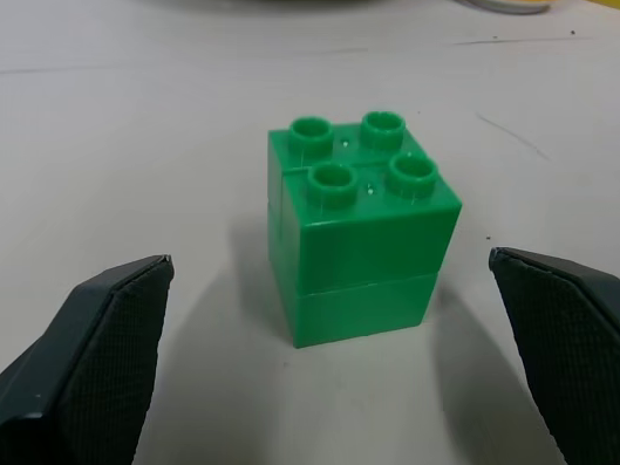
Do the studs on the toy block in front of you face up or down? Facing up
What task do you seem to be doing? Picking up a green toy block
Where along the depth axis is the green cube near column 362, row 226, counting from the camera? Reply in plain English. The green cube near column 362, row 226 lies at roughly 0.087m from the camera.
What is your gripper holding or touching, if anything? The gripper isn't holding anything.
